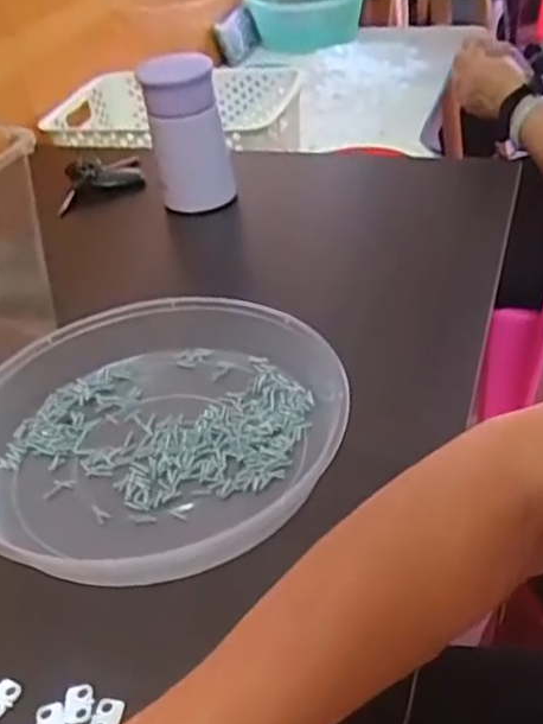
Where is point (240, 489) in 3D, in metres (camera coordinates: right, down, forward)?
(-0.018, 0.076, 0.433)

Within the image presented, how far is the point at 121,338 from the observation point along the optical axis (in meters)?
0.555

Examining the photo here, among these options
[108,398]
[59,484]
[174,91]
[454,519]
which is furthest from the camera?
[174,91]

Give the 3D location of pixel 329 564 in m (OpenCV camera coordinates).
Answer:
(0.022, 0.079, 0.280)

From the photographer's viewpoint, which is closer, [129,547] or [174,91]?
[129,547]

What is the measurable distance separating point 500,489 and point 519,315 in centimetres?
90.0

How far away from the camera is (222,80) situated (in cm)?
111.6

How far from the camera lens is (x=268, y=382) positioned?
0.510 metres

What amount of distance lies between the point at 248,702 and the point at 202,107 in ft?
1.910

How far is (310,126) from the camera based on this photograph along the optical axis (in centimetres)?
123.1

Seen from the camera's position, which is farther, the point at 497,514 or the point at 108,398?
the point at 108,398

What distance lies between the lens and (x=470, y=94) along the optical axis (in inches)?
42.96

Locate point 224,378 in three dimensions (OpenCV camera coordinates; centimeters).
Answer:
(-3.3, 1.2, 52.5)

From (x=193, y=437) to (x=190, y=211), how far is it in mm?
356

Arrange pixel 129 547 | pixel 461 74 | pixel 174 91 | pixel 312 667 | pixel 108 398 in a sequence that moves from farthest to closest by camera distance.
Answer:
1. pixel 461 74
2. pixel 174 91
3. pixel 108 398
4. pixel 129 547
5. pixel 312 667

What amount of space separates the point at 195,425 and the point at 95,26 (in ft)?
4.591

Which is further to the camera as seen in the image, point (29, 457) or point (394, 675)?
point (29, 457)

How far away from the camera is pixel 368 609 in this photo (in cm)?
27.2

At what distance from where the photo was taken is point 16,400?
0.525 meters

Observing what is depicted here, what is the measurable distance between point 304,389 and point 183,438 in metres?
0.087

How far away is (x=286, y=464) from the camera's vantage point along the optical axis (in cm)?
44.2

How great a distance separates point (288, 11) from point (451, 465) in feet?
4.845

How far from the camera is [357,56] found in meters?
1.480
